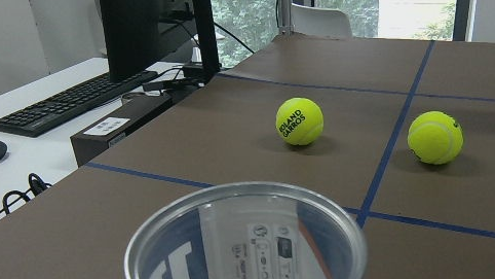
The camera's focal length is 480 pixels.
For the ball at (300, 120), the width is 65 mm.
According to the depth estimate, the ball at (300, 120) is 660 mm from the camera.
